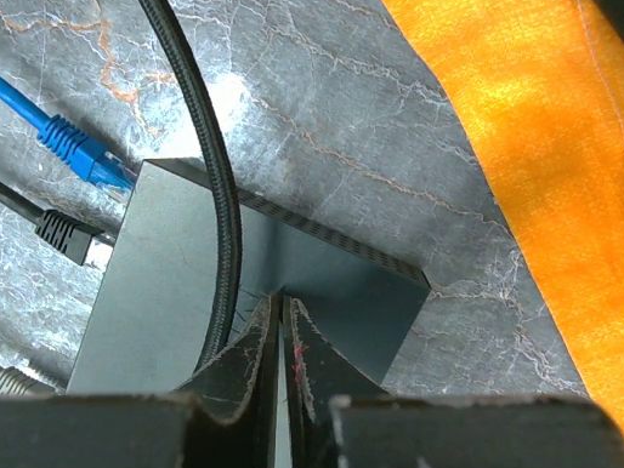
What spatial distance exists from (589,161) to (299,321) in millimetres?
112

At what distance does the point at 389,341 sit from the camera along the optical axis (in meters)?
0.151

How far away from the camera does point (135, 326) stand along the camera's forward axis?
15.9 cm

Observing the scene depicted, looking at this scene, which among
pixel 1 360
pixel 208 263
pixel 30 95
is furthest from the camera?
pixel 1 360

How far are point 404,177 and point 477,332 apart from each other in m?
0.062

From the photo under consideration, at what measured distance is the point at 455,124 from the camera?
0.162m

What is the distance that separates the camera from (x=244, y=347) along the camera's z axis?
0.102m

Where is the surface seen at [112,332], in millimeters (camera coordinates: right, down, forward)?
(-69, 34, 161)

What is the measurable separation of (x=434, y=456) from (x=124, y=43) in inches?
6.95

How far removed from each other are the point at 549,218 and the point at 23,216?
18.6 centimetres

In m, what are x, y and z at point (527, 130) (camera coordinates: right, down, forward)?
(0.070, -0.034, 0.157)

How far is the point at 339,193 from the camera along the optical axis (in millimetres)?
170

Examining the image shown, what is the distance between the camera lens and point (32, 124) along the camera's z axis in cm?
16.5

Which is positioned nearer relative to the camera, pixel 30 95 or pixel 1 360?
pixel 30 95

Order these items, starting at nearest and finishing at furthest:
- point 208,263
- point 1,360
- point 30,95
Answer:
point 208,263 < point 30,95 < point 1,360

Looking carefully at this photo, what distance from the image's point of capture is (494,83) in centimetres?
15.6

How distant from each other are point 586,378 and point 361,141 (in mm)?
116

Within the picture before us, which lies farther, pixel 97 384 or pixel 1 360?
pixel 1 360

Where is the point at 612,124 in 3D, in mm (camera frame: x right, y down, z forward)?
(95, -35, 154)

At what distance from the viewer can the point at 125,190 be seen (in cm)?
17.7

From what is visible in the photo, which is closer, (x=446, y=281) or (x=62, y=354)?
(x=446, y=281)

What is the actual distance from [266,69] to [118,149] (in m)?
0.063

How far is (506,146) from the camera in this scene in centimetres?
15.9
